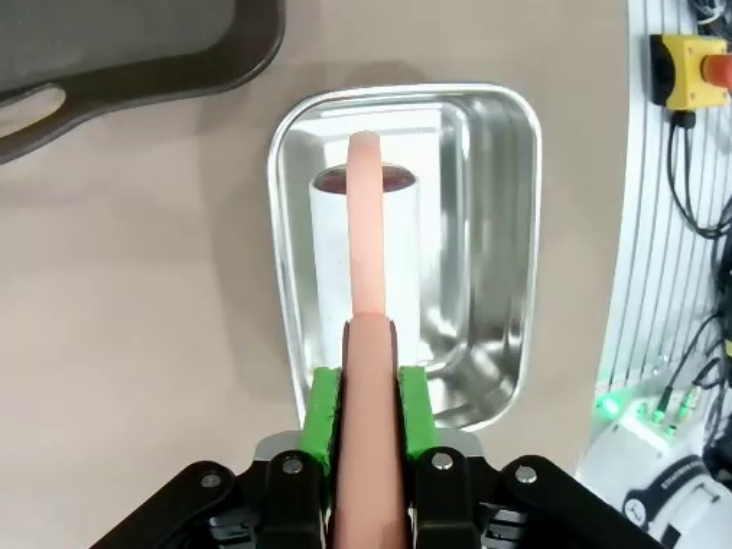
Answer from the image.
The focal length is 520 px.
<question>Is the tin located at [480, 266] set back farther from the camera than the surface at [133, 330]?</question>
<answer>yes</answer>
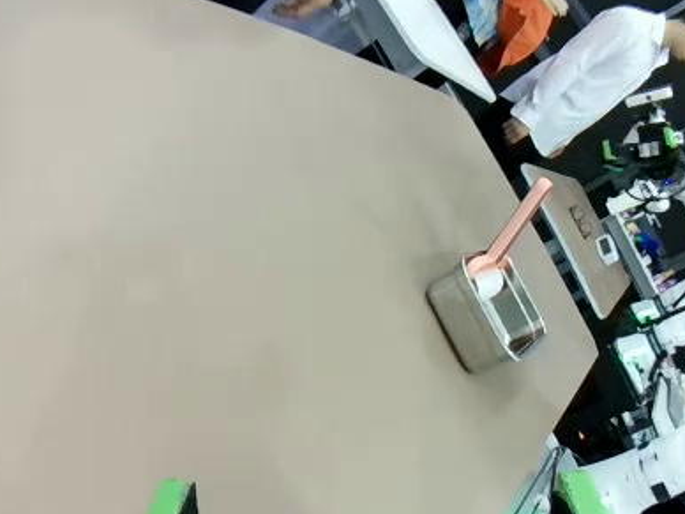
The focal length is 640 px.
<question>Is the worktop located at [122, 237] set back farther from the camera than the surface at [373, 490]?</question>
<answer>no</answer>
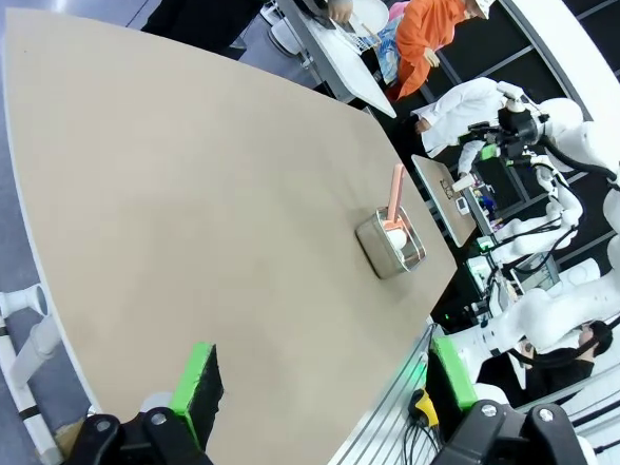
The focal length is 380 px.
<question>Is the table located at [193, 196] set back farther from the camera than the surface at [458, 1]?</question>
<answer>no</answer>
